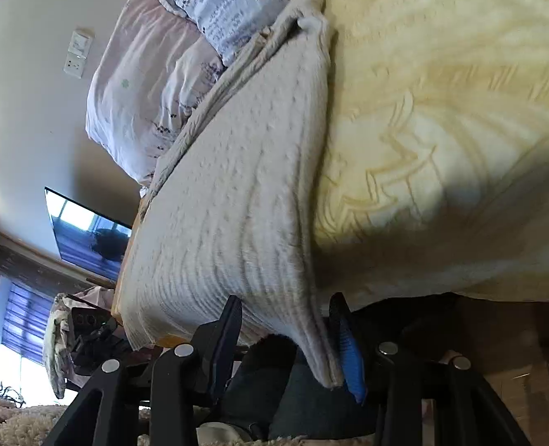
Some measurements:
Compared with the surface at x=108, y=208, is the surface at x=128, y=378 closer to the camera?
Yes
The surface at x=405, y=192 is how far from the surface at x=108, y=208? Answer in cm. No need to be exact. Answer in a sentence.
As the crow flies, the surface at x=108, y=208 to the surface at x=405, y=192 is 126 cm.
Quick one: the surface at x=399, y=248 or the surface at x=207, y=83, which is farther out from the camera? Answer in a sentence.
Of the surface at x=207, y=83 and the surface at x=399, y=248, the more remote from the camera is the surface at x=207, y=83.
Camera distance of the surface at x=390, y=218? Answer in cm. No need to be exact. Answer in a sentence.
The camera sees the surface at x=390, y=218 at a depth of 7 cm.
